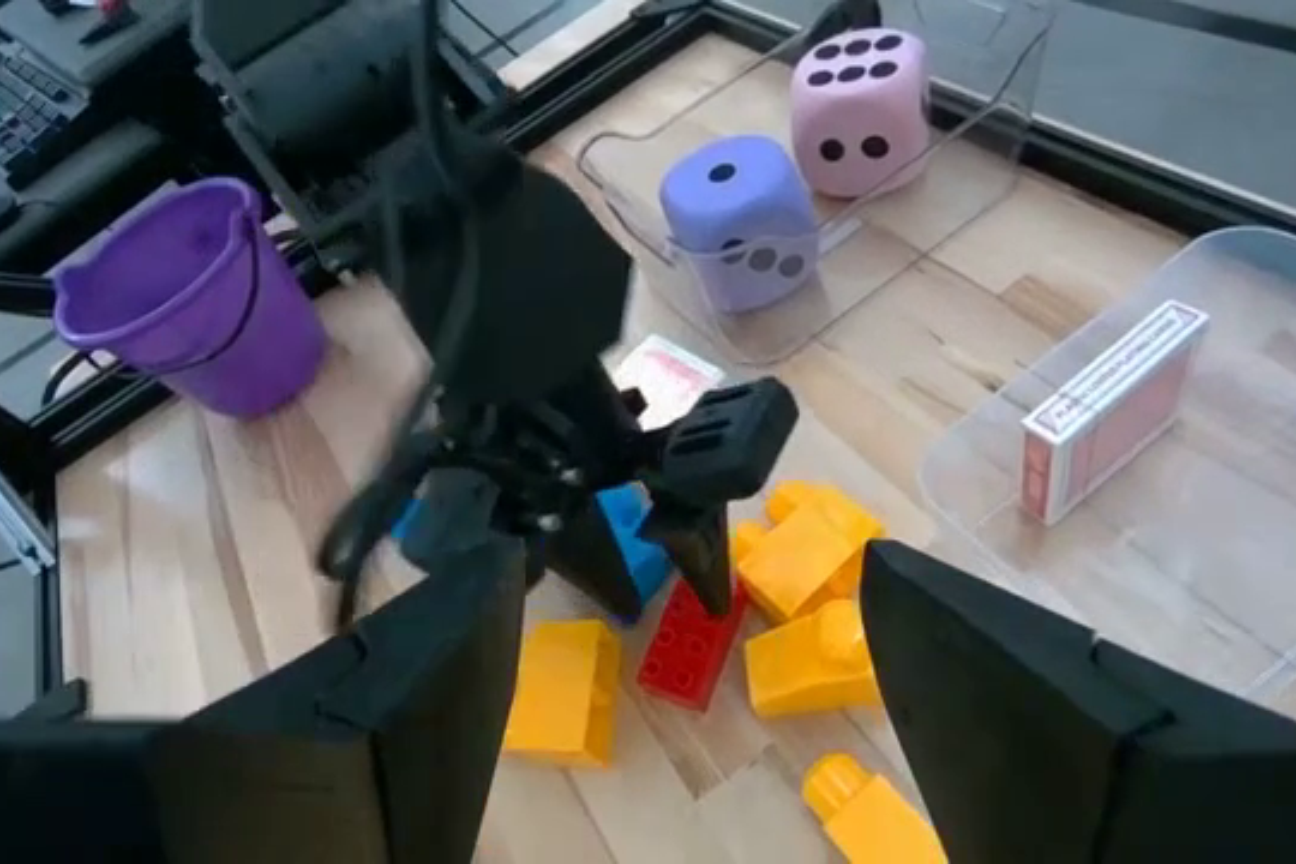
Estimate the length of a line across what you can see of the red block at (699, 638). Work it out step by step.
True size: about 3.8 cm
Opposite edges: (657, 622), (731, 651)
Size in pixels = sqrt((731 - 657)^2 + (651 - 622)^2) = 79 px
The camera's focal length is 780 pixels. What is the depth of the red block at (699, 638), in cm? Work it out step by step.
Depth = focal length * true size / size in pixels = 780 * 3.8 / 79 = 37.5 cm
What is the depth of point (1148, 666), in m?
0.069
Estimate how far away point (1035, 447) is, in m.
0.332
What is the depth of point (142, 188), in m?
0.940
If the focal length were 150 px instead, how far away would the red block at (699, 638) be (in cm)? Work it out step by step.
Depth = focal length * true size / size in pixels = 150 * 3.8 / 79 = 7.2 cm
